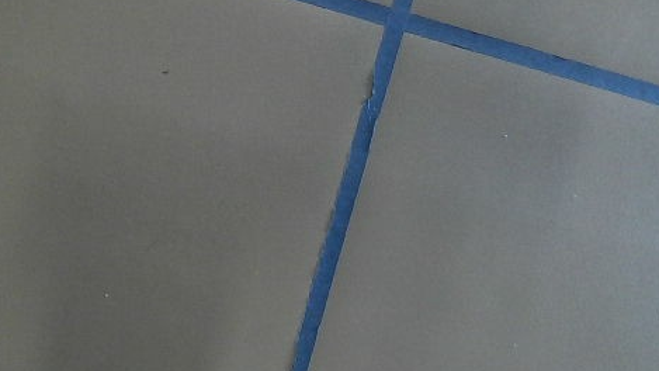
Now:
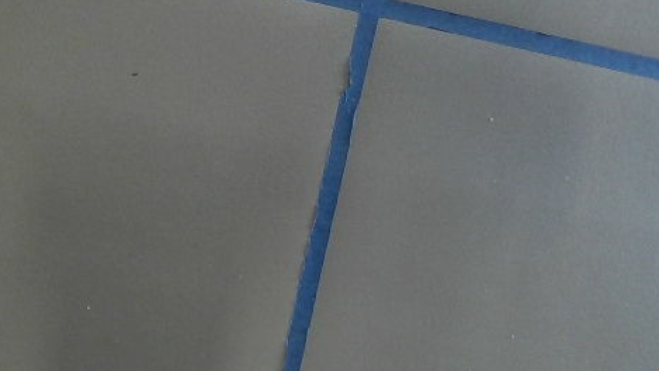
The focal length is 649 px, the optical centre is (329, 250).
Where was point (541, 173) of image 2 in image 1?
[550, 190]
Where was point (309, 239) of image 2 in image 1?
[325, 241]
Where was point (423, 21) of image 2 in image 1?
[446, 38]
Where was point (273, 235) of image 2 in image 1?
[290, 235]
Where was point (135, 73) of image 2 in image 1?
[166, 71]
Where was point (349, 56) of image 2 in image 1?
[373, 67]
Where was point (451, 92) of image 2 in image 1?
[469, 107]
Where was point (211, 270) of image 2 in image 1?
[228, 265]
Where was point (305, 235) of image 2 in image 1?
[321, 236]
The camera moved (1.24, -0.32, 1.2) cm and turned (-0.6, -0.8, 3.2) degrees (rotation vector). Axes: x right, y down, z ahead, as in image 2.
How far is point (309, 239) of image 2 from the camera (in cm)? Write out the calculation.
In image 1: (325, 241)
Lens distortion: small
With the camera's turn undone = (325, 241) rotated by (0.6, 0.8, -3.2) degrees = (333, 234)
Shift in x = 333 − 309 = 24 px
Pixels from centre = 333 − 329 = 4 px
Depth = (focal length × move right − pixels from centre × move ahead) / shift = (649 × 1.24 − 4 × 1.2) / 24 = (804.76 − 4.8) / 24 = 799.96 / 24 = 33.3 cm
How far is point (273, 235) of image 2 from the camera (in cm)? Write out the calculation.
In image 1: (290, 235)
Lens distortion: small
With the camera's turn undone = (290, 235) rotated by (0.6, 0.8, -3.2) degrees = (298, 230)
Shift in x = 298 − 273 = 25 px
Pixels from centre = 298 − 329 = -31 px
Depth = (focal length × move right − pixels from centre × move ahead) / shift = (649 × 1.24 − (-31) × 1.2) / 25 = (804.76 − (-37.2)) / 25 = 841.96 / 25 = 33.7 cm
